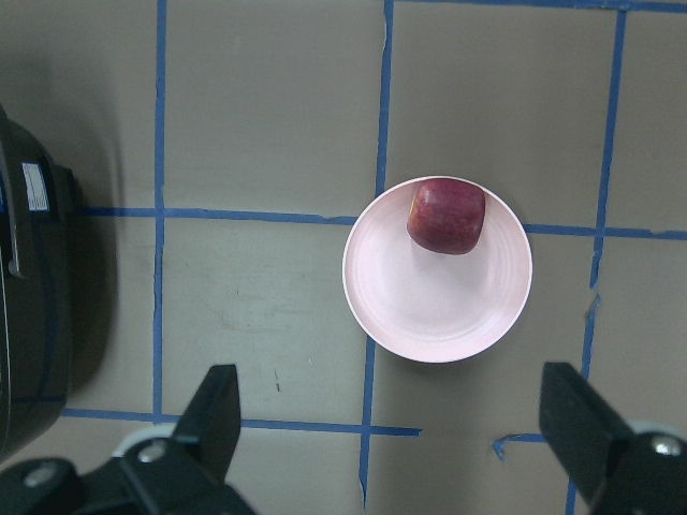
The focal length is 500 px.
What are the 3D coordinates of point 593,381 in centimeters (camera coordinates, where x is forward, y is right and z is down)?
(56.3, 27.0, 14.1)

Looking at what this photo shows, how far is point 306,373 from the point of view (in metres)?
0.569

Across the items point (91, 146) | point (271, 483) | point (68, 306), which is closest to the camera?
point (68, 306)

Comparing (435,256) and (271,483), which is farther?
(271,483)

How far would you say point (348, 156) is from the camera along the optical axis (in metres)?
0.543

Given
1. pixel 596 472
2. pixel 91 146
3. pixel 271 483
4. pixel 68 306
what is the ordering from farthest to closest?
1. pixel 271 483
2. pixel 91 146
3. pixel 68 306
4. pixel 596 472

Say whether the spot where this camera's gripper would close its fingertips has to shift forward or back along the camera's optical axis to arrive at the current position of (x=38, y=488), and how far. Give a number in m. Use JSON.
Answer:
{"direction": "back", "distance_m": 0.071}

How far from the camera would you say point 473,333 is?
0.545 metres

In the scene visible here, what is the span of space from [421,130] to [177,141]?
0.264m

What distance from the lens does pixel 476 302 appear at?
549 millimetres

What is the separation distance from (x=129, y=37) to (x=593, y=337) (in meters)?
0.601

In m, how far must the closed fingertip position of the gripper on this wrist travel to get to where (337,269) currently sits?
0.399

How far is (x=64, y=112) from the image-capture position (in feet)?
1.781

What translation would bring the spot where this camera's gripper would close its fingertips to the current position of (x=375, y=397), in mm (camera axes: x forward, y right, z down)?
(411, 14, 123)

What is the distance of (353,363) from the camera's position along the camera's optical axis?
0.567 meters

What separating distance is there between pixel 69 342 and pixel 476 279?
1.417ft

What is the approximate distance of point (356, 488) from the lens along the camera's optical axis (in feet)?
1.911

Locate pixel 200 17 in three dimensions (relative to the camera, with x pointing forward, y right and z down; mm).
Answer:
(530, -161, -252)

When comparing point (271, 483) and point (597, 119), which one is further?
point (271, 483)

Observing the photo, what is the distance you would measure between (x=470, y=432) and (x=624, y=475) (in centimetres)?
51.5

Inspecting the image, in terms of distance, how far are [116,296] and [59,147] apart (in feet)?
0.571

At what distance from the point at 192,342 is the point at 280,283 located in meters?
0.122

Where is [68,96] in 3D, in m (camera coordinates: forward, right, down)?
(0.541, -0.307, -0.173)

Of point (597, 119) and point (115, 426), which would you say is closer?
point (597, 119)

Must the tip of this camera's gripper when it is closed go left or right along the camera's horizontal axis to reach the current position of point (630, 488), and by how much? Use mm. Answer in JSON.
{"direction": "right", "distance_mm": 35}

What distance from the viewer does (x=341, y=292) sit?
0.559m

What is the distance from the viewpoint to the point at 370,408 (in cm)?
57.2
